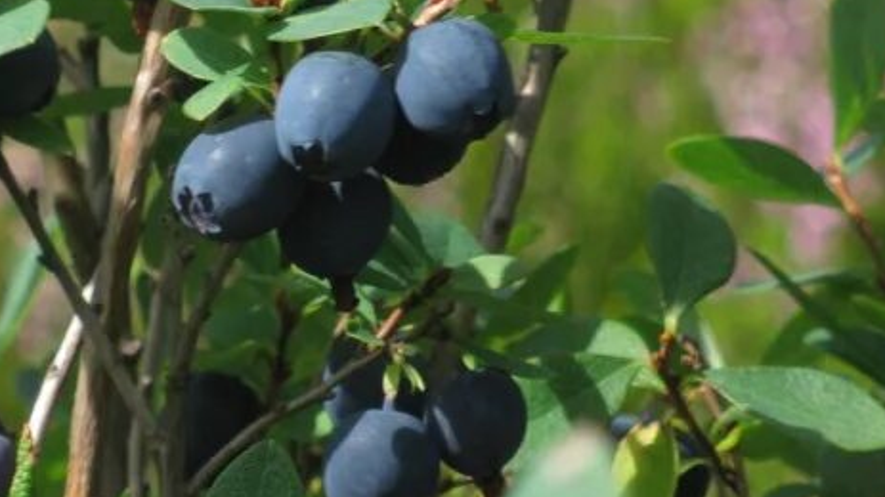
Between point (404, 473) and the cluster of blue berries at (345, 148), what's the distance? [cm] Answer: 3.2 centimeters
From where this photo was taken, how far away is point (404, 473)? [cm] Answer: 26.1 centimeters
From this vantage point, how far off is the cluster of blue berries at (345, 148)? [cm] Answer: 24.1 centimeters
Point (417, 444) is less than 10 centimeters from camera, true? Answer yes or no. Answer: No
